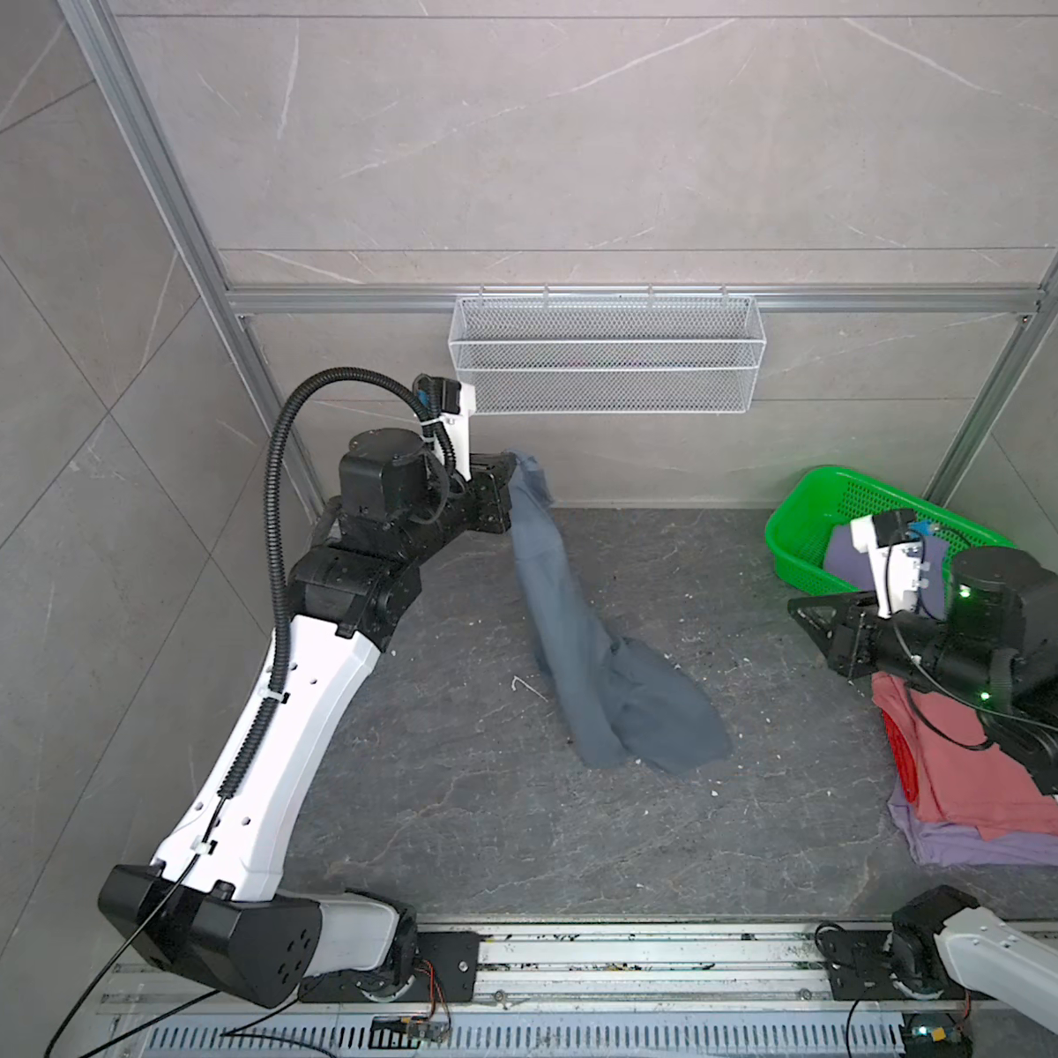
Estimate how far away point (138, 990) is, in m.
0.742
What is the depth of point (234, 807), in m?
0.404
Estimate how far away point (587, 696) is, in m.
0.854
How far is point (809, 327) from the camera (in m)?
0.985
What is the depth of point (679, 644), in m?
1.044
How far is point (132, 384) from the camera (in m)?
0.774
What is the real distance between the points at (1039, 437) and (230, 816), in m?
1.126
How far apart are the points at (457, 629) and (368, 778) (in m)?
0.264
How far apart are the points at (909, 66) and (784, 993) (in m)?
1.076
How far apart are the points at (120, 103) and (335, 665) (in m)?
0.755
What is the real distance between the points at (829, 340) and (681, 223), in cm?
31.0
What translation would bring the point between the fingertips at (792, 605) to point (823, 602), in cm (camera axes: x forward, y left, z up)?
-5.4, -1.3, 0.6
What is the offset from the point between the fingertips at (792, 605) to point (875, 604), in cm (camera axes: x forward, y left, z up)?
-10.0, -4.1, 0.7
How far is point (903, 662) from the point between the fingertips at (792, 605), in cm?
13.6
